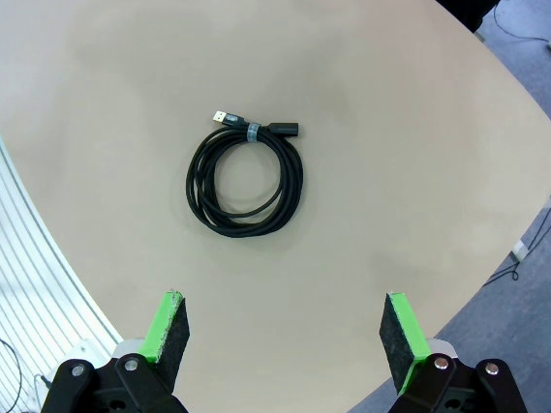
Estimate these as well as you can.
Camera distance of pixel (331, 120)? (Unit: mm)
Roughly 388 millimetres from the viewpoint.

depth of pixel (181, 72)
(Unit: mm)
Looks like 408 millimetres.

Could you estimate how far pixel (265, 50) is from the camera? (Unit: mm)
About 403 millimetres from the camera.

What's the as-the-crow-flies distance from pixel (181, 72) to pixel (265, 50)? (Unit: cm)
About 10.8 centimetres apart.

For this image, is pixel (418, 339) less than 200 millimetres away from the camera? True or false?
true

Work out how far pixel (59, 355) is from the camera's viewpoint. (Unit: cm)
It's about 53.1 centimetres away.

